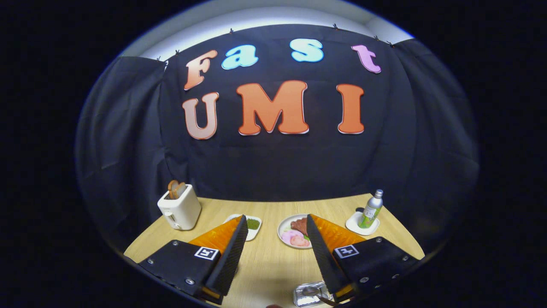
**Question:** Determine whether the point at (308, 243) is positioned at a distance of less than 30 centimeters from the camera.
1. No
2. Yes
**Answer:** 1

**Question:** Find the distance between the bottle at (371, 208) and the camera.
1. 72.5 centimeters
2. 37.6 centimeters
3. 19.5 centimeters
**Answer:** 2

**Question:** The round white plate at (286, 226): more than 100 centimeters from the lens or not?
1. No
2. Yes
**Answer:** 1

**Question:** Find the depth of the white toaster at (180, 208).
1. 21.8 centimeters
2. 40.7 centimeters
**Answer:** 2

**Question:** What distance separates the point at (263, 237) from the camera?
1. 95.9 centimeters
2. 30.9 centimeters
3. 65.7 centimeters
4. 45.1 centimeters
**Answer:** 4

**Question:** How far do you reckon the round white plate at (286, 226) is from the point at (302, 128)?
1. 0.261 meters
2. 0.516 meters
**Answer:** 2

